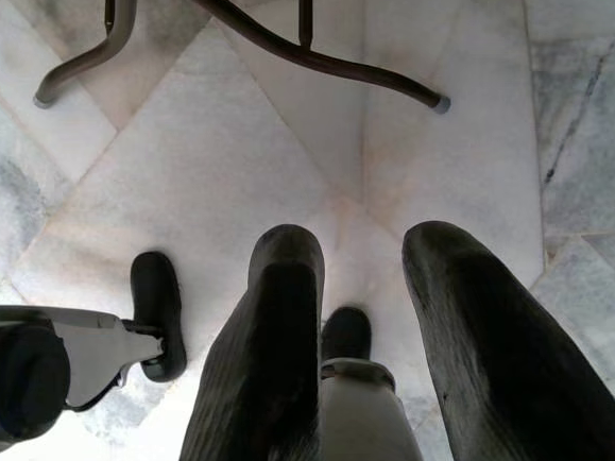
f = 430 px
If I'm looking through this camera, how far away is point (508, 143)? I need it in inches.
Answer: 25.4 in
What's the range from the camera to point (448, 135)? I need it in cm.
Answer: 64.8 cm
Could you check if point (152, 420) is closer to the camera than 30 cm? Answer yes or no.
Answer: no
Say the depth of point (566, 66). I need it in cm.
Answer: 64.4 cm
